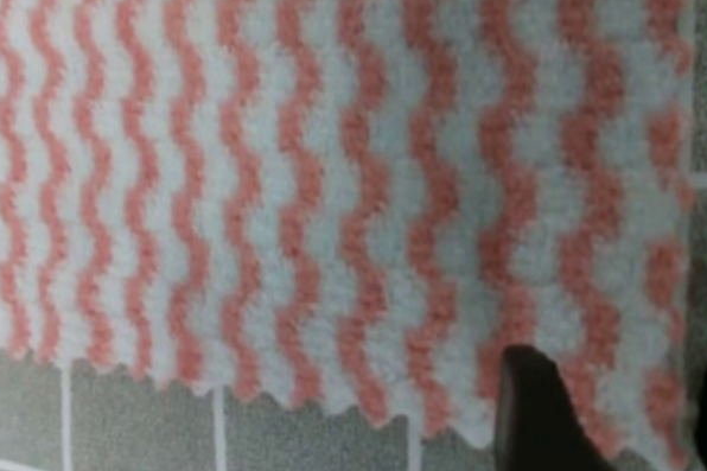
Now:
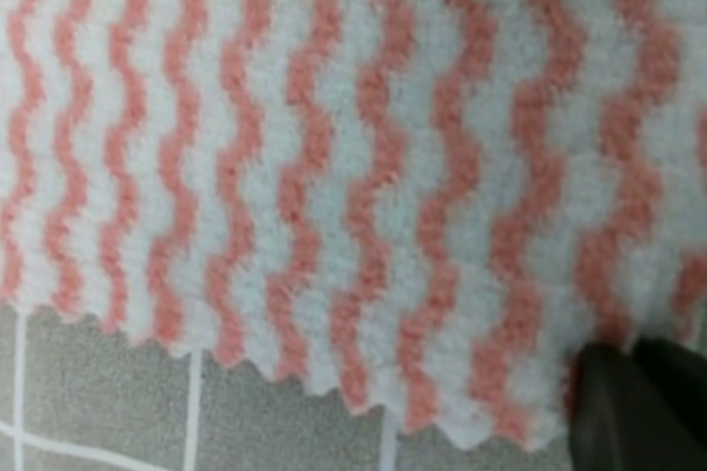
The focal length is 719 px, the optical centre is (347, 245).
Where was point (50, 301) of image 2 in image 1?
[85, 355]
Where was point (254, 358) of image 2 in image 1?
[271, 390]
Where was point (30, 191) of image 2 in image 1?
[62, 256]
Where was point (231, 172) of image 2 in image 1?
[237, 218]
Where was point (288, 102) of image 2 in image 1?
[281, 150]
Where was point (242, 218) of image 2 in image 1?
[249, 259]
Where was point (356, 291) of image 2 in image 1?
[358, 315]
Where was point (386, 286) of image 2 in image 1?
[386, 307]
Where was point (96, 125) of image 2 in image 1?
[116, 189]
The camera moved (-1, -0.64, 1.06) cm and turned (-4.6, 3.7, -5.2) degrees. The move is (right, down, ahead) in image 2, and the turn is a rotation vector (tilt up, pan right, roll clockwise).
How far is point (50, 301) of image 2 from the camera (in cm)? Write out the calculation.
In image 1: (85, 355)
Lens distortion: small
Corrected for the turn = (85, 355) rotated by (4.6, -3.7, 5.2) degrees = (27, 272)
Disparity in y = 272 - 301 = -29 px
Pixels from centre = 272 - 245 = 27 px
Depth = (focal length * move down - pixels from centre * move ahead) / disparity = (719 * (-0.64) - 27 * 1.06) / (-29) = (-460.16 - 28.62) / (-29) = -488.78 / (-29) = 16.9 cm
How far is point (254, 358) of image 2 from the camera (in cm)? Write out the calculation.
In image 1: (271, 390)
Lens distortion: small
Corrected for the turn = (271, 390) rotated by (4.6, -3.7, 5.2) degrees = (215, 322)
Disparity in x = 215 - 254 = -39 px
Pixels from centre = 215 - 347 = -132 px
Depth = (focal length * move right - pixels from centre * move ahead) / disparity = (719 * (-1) - (-132) * 1.06) / (-39) = (-719 - (-139.92)) / (-39) = -579.08 / (-39) = 14.8 cm
